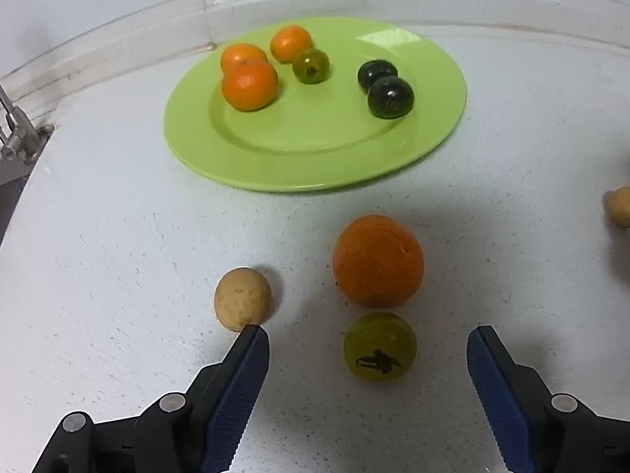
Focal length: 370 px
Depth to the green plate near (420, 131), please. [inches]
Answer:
Roughly 8.4 inches
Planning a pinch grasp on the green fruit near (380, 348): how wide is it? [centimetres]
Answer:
Roughly 2.9 centimetres
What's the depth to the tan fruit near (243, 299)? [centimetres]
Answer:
Roughly 14.5 centimetres
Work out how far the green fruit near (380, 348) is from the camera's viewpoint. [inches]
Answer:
Roughly 5.2 inches
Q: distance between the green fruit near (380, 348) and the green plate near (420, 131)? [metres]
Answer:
Roughly 0.136 metres
